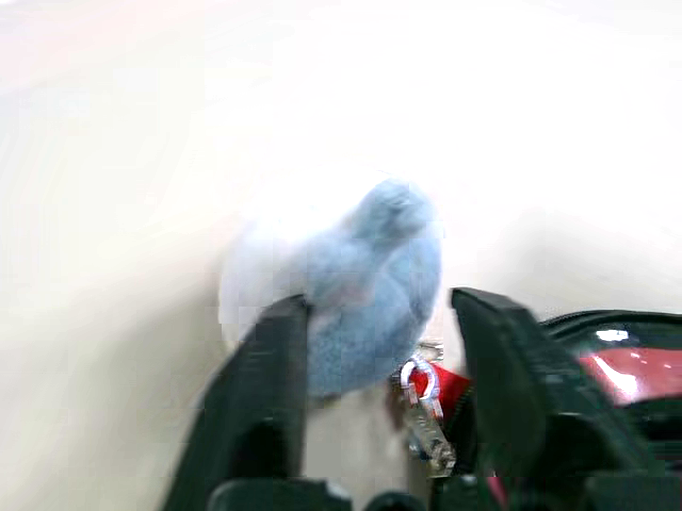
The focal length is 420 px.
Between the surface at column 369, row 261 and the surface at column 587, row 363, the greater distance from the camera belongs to the surface at column 587, row 363.
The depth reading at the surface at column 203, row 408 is 69 mm.
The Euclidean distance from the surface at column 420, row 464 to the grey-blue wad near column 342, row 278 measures 85 mm.
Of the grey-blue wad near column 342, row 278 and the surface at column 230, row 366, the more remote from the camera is the grey-blue wad near column 342, row 278.
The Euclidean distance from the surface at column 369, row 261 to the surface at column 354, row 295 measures 10 mm.
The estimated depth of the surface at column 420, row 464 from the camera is 143 mm.
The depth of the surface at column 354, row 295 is 102 mm.
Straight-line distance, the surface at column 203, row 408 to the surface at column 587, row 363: 145 mm.
